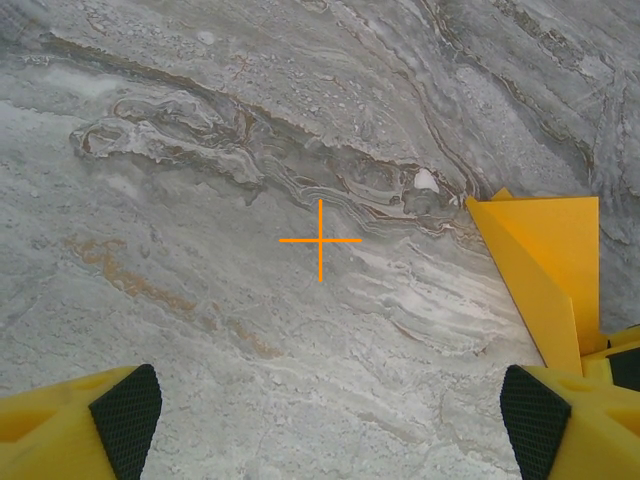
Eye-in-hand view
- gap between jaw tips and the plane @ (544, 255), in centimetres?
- The fingertips are 23.0 cm from the plane @ (544, 255).
